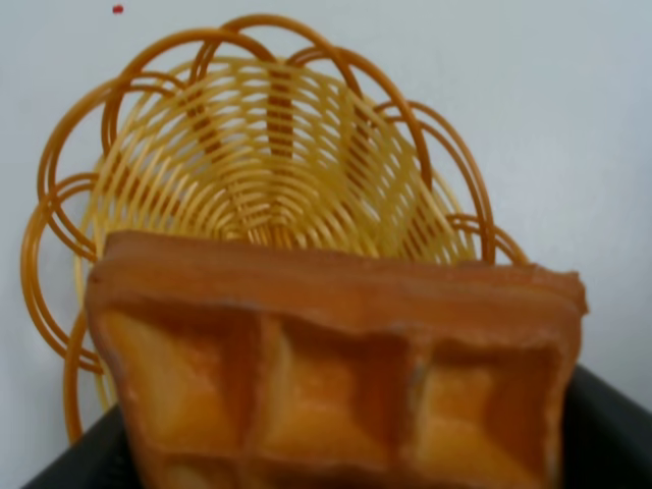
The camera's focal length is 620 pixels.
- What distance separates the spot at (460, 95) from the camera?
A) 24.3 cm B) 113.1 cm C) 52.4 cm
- A
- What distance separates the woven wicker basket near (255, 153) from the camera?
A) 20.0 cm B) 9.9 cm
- A
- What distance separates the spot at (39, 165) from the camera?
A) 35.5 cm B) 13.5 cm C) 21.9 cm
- C
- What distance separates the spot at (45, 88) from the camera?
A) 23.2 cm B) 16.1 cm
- A
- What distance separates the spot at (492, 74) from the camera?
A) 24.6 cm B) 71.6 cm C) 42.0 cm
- A
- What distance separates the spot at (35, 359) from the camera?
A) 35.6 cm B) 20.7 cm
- B
